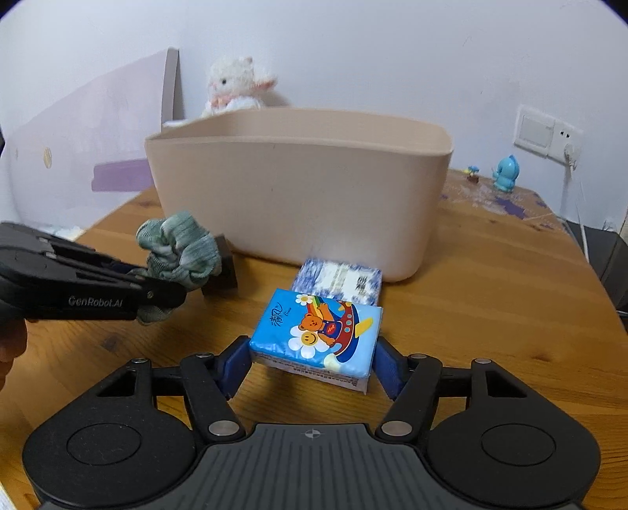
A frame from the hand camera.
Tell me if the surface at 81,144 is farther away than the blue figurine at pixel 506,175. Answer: Yes
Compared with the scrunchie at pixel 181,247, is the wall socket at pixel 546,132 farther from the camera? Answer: Yes
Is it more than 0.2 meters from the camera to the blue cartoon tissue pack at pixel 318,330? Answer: No
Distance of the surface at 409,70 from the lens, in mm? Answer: 448 millimeters from the camera.
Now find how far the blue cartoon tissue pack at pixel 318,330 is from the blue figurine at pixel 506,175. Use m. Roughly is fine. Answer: I'd say 0.52 meters.
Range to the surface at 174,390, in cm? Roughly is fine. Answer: 9 centimeters.
